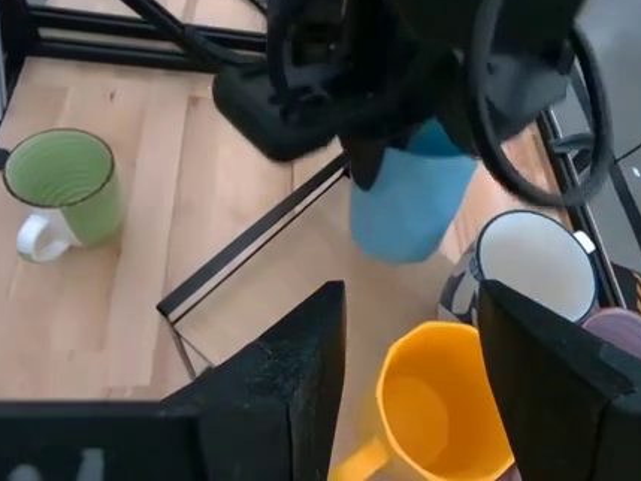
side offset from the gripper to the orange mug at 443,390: right by 4.0 centimeters
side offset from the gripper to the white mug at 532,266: right by 9.6 centimeters
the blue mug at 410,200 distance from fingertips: 20.3 centimeters
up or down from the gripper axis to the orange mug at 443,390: down
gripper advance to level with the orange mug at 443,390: 18.1 centimeters
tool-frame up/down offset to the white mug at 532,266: down by 8.8 centimeters
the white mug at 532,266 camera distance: 31.9 centimeters
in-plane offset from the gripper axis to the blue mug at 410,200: right by 1.4 centimeters, down by 4.5 centimeters
